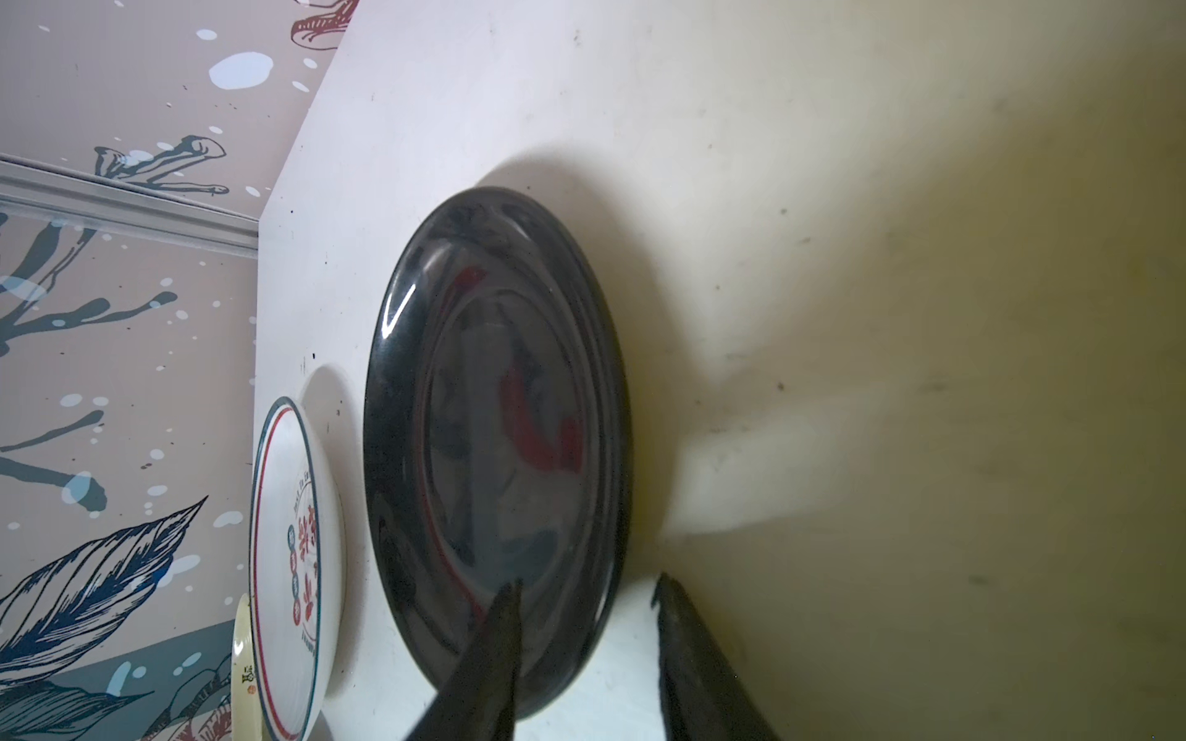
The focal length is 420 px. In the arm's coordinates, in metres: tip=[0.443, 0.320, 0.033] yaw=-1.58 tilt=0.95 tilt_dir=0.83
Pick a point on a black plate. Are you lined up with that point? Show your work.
Black plate: pixel (495, 417)
Going straight down, the gripper lands at: (606, 593)
Offset right in the picture ≈ -0.045 m
Offset up in the picture ≈ 0.039 m
Picture right, in the arm's axes = (cos(yaw), sin(yaw)) = (cos(-1.58), sin(-1.58)) = (-0.009, -1.000)
Picture up, in the arm's axes = (-sin(yaw), cos(yaw)) = (1.000, -0.009)
Move = offset right × picture right + offset up × picture up = -0.045 × (-0.009, -1.000) + 0.039 × (1.000, -0.009) = (0.039, 0.045) m
Target = tip + move = (0.443, 0.320) + (0.039, 0.045) = (0.482, 0.365) m
Length of the move = √(0.039² + 0.045²) = 0.060 m
Lined up (within 0.02 m)? 0.060 ≥ 0.02, so no
